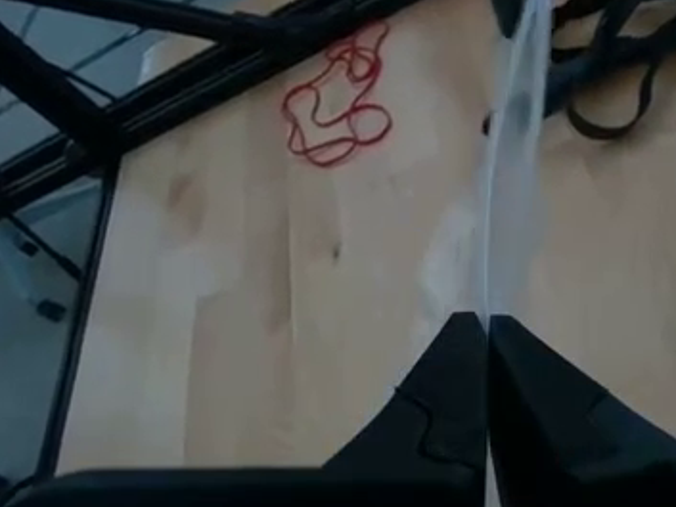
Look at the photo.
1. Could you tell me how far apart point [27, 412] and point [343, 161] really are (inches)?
Roughly 62.3 in.
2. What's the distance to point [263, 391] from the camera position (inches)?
Roughly 16.2 in.
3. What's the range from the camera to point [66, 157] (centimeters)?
Roughly 68.9 cm.
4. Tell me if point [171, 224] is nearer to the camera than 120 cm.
Yes.
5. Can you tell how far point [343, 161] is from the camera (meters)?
Roughly 0.489 m.
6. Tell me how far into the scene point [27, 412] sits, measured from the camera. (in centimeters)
Roughly 175.5 cm.
